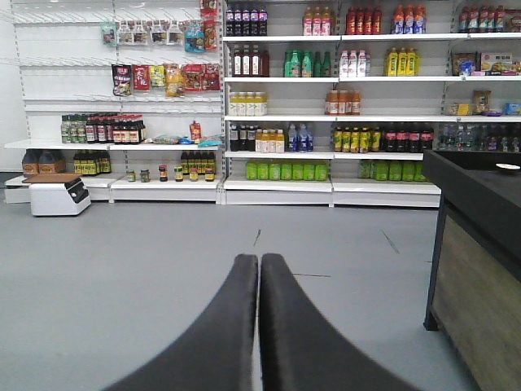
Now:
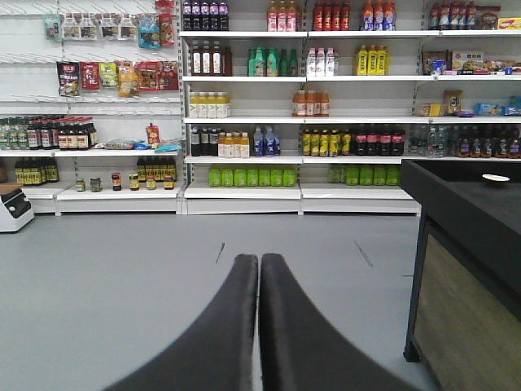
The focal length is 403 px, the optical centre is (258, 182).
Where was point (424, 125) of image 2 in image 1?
[453, 124]
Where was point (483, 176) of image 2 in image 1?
[497, 165]
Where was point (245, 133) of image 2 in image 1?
[280, 130]
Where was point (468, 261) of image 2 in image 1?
[477, 234]
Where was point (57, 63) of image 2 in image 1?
[112, 66]
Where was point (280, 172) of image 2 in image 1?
[312, 167]
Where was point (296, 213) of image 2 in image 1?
[327, 205]
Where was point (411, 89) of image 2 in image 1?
[440, 89]
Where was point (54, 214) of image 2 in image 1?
[107, 201]
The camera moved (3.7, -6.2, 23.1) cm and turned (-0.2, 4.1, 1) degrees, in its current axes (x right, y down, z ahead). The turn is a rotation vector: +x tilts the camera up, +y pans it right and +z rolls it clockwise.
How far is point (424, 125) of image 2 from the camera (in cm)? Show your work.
Match in image 1: (453, 124)
Lens distortion: small
Corrected for the turn = (453, 124) rotated by (0.2, -4.1, -1) degrees = (418, 121)
Disparity in x = 418 - 424 = -6 px, too small to triangulate
Depth ≈ 301.6 cm
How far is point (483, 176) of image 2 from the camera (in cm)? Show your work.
Match in image 1: (497, 165)
Lens distortion: small
Corrected for the turn = (497, 165) rotated by (0.2, -4.1, -1) degrees = (459, 161)
Disparity in x = 459 - 483 = -24 px
Pixels from centre = 459 - 258 = 201 px
Depth = (focal length * move right - pixels from centre * move ahead) / disparity = (403 * 3.7 - 201 * 23.1) / (-24) = (1491.1 - 4643.1) / (-24) = -3152 / (-24) = 131.3 cm
